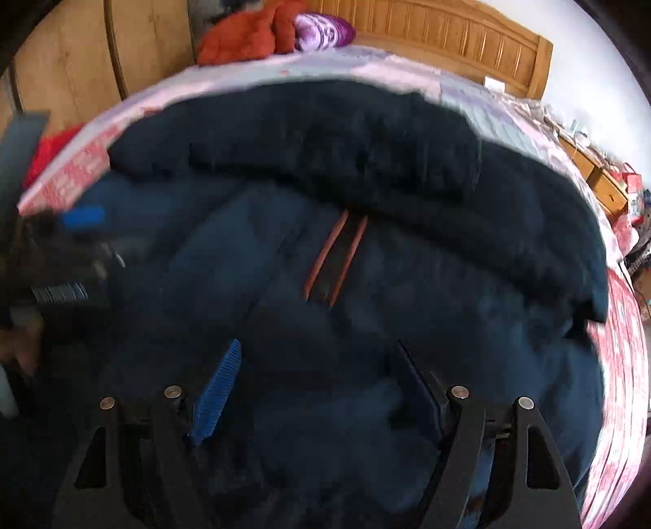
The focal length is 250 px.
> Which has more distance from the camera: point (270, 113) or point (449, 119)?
Point (270, 113)
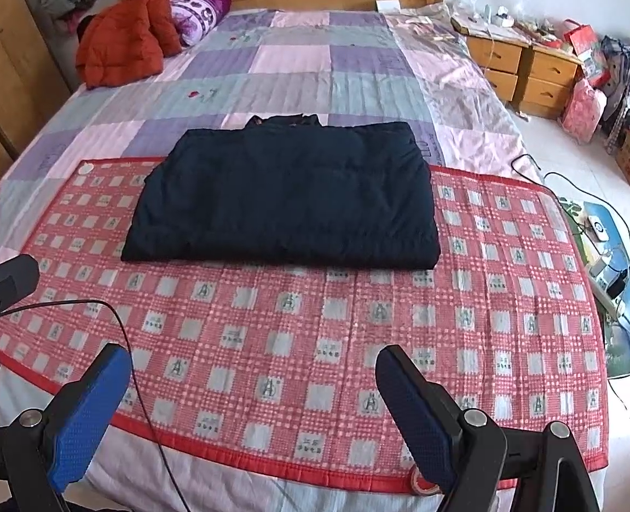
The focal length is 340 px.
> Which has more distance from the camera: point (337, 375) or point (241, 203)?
Point (241, 203)
